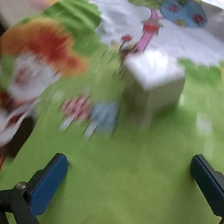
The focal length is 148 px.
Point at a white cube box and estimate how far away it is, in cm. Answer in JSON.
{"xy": [155, 82], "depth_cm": 10.7}
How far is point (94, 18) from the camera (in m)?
0.208
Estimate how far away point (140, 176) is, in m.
0.106
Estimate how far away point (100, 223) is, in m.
0.084
